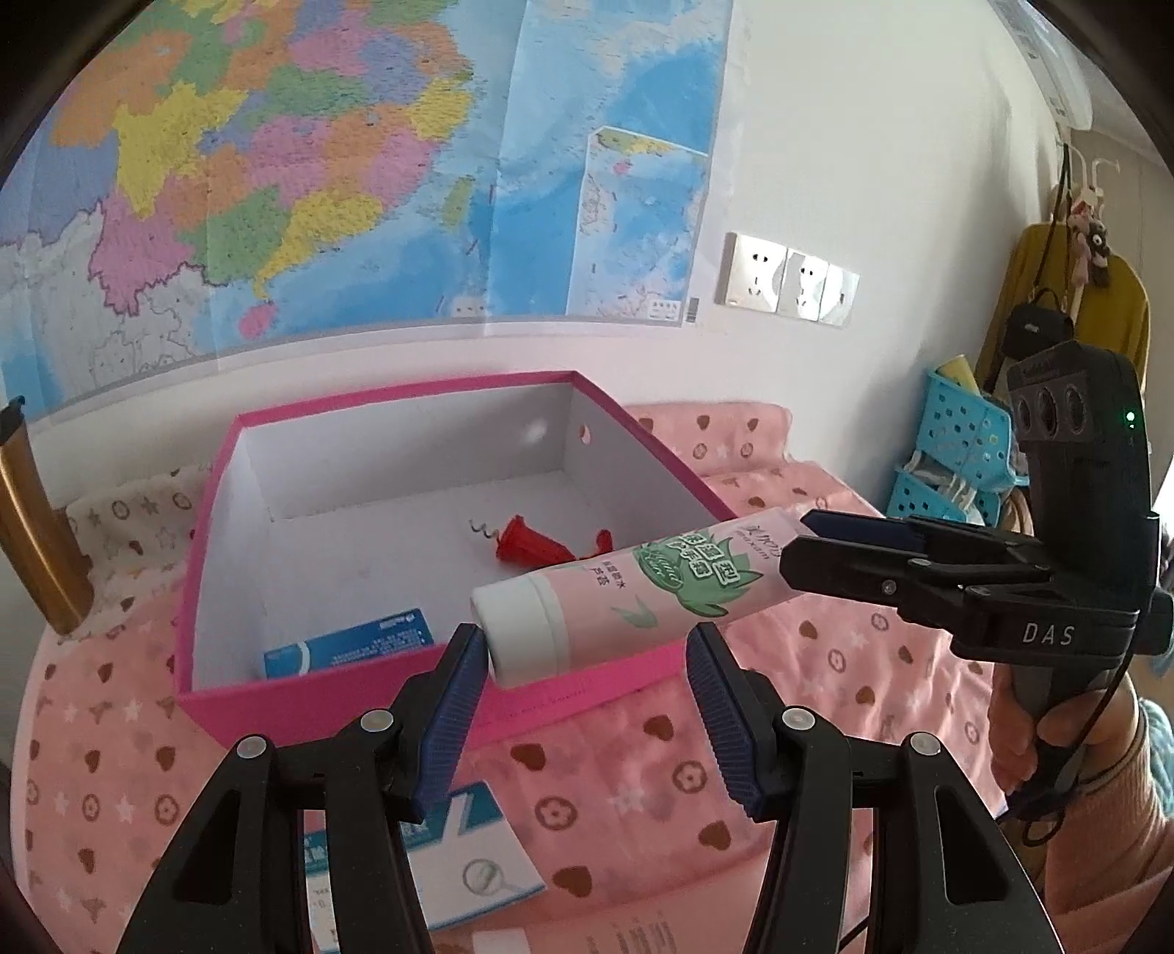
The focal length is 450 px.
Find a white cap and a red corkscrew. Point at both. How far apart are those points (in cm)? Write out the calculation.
White cap: pixel (517, 634), depth: about 11.8 cm
Red corkscrew: pixel (533, 544), depth: about 31.9 cm
Gap across the image: about 2.4 cm
Depth gap = 31.9 - 11.8 = 20.1 cm
Straight-line distance = sqrt(gap across the image^2 + depth gap^2) = sqrt(2.4^2 + 20.1^2) = 20.2 cm
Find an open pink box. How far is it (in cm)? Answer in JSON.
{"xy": [219, 470], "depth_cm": 21.5}
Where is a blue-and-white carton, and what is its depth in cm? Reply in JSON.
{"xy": [345, 649], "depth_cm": 22.3}
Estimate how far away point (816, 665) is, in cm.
29.2
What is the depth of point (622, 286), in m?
0.388
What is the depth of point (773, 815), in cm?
6.1
